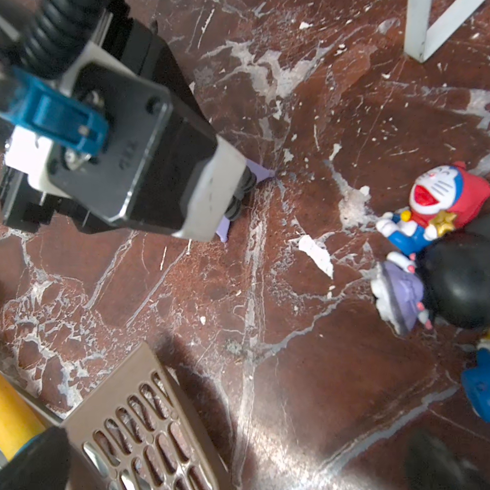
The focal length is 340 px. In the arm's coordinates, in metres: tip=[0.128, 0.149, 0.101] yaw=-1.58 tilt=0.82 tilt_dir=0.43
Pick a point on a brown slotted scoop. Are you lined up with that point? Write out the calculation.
Brown slotted scoop: at (148, 489)
Where the gripper would land if it went straight down: (303, 395)
Error right in the picture ≈ -0.095 m
Error up in the picture ≈ -0.053 m
Picture right, in the arm's axes = (cos(yaw), sin(yaw)) = (cos(-1.58), sin(-1.58)) = (-0.009, -1.000)
Picture up, in the arm's axes = (-sin(yaw), cos(yaw)) = (1.000, -0.009)
Move = error right · picture right + error up · picture up = -0.095 · (-0.009, -1.000) + (-0.053) · (1.000, -0.009) = (-0.052, 0.095) m
Target = tip + move = (0.128, 0.149) + (-0.052, 0.095) = (0.076, 0.244) m
Length of the move = √((-0.052)² + 0.095²) = 0.108 m
Lined up (within 0.02 m)? 0.108 ≥ 0.02, so no
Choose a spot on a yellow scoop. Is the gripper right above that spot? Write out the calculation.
Yellow scoop: at (14, 426)
Where the gripper would land if it went straight down: (303, 395)
Error right in the picture ≈ -0.187 m
Error up in the picture ≈ -0.024 m
Picture right, in the arm's axes = (cos(yaw), sin(yaw)) = (cos(-1.58), sin(-1.58)) = (-0.009, -1.000)
Picture up, in the arm's axes = (-sin(yaw), cos(yaw)) = (1.000, -0.009)
Move = error right · picture right + error up · picture up = -0.187 · (-0.009, -1.000) + (-0.024) · (1.000, -0.009) = (-0.022, 0.187) m
Target = tip + move = (0.128, 0.149) + (-0.022, 0.187) = (0.106, 0.336) m
Length of the move = √((-0.022)² + 0.187²) = 0.188 m
Lined up (within 0.02 m)? 0.188 ≥ 0.02, so no
